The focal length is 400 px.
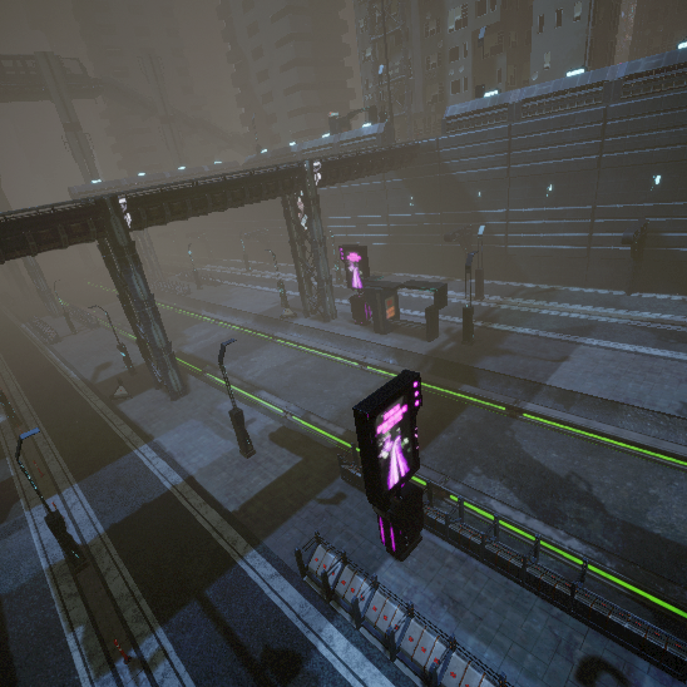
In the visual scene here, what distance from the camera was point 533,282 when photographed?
1354 inches

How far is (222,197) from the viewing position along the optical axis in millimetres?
23925

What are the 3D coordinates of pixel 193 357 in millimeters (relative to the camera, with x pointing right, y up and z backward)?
(-11993, -1190, -31263)

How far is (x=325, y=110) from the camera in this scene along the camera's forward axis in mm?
66134

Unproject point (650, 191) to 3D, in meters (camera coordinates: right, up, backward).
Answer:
(19.40, 9.63, -27.10)

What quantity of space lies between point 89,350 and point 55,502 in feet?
71.4

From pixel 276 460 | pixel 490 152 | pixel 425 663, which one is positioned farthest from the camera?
pixel 490 152

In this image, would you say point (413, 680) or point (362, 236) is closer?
point (413, 680)

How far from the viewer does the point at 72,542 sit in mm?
13400

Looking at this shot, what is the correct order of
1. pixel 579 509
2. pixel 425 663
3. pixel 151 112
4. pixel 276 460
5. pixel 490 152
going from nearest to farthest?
1. pixel 425 663
2. pixel 579 509
3. pixel 276 460
4. pixel 490 152
5. pixel 151 112

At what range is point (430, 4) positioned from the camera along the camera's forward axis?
44.6m

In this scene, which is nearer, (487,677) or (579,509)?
(487,677)

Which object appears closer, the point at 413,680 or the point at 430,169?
the point at 413,680

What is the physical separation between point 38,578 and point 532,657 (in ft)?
53.4

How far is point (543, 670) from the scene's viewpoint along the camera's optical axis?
9724 mm

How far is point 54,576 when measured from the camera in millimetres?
13746

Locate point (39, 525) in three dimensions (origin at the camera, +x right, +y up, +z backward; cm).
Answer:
(-1299, -780, -1612)

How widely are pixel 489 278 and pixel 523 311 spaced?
8.13 meters

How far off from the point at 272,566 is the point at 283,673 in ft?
10.8

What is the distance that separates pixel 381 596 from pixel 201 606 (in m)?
5.78

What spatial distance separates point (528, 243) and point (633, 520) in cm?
2386

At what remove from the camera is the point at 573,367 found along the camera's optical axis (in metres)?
21.8

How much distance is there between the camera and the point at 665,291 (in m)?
28.6
